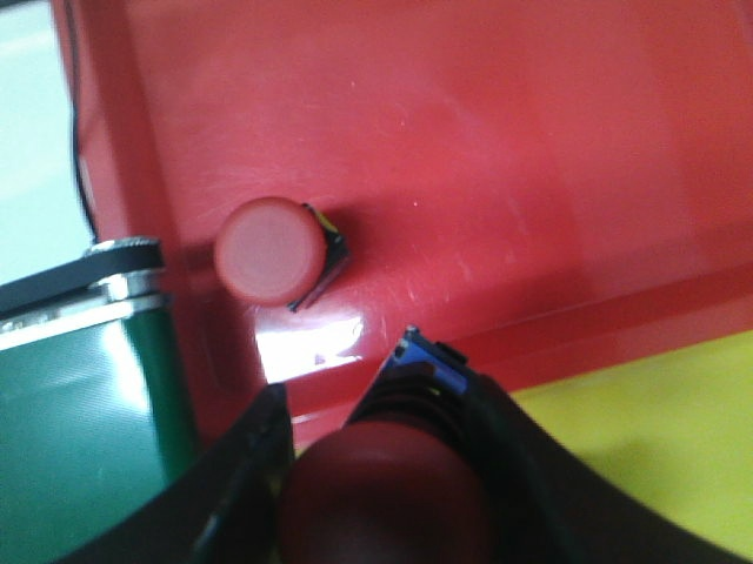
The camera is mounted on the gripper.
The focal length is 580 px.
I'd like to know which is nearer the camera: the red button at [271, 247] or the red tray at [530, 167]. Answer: the red button
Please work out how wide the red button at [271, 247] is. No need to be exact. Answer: roughly 4 cm
